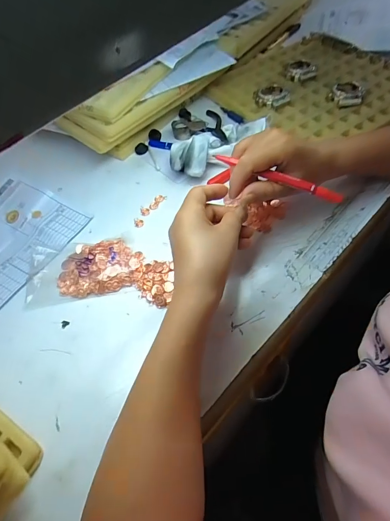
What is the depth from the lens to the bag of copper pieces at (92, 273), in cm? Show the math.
Edges: (27, 284), (143, 262)
Real span across the line of sight ≈ 13.0 cm
Span in the image = √((143 − 27)² + (284 − 262)²) = 118 px
Focal length ≈ 350 px
Distance from the camera = focal length × real span ÷ span in the image = 350 × 13.0 ÷ 118 = 38.6 cm
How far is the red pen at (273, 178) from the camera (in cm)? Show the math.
Edges: (215, 155), (343, 200)
Real span across the line of sight ≈ 13.6 cm
Span in the image = √((343 − 215)² + (200 − 155)²) = 136 px
Distance from the camera = focal length × real span ÷ span in the image = 350 × 13.6 ÷ 136 = 35.0 cm
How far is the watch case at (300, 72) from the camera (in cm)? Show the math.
Edges: (284, 75), (316, 67)
Real span across the line of sight ≈ 5.3 cm
Span in the image = √((316 − 284)² + (75 − 67)²) = 33 px
Distance from the camera = focal length × real span ÷ span in the image = 350 × 5.3 ÷ 33 = 56.2 cm
